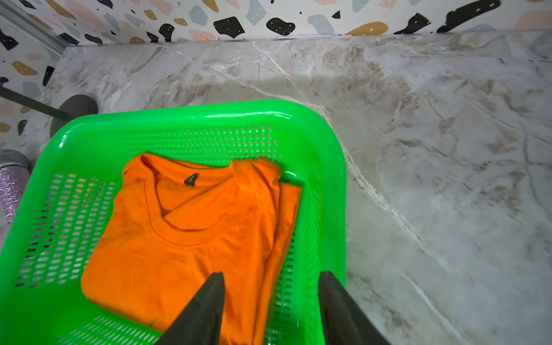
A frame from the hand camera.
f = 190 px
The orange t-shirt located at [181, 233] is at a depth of 22.8 cm.
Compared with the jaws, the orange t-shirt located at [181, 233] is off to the left.
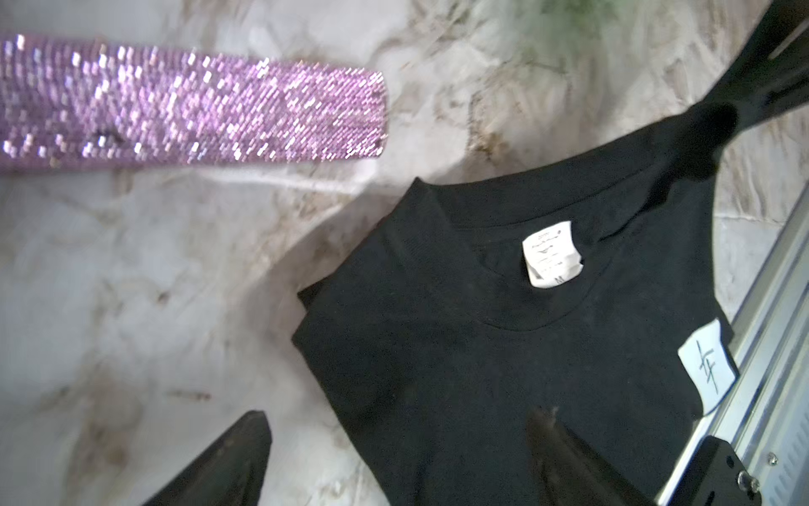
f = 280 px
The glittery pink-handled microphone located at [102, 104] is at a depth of 9.8 cm.
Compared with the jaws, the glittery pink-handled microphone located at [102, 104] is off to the left.
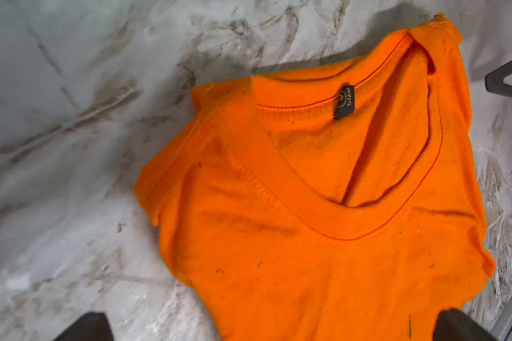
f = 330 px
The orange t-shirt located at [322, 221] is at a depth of 18.4 cm.
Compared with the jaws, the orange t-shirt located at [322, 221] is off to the right.
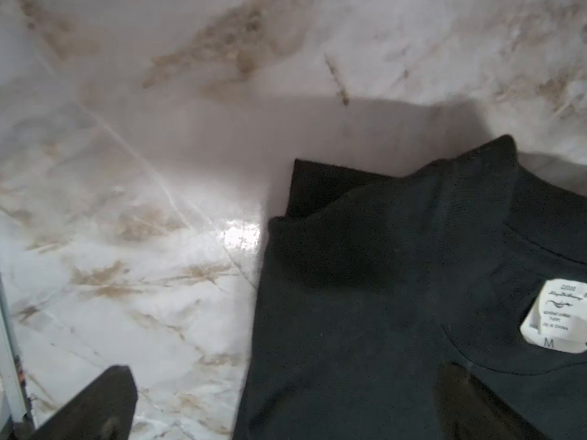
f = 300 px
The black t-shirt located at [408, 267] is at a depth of 11.1 cm.
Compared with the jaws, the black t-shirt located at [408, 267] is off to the right.
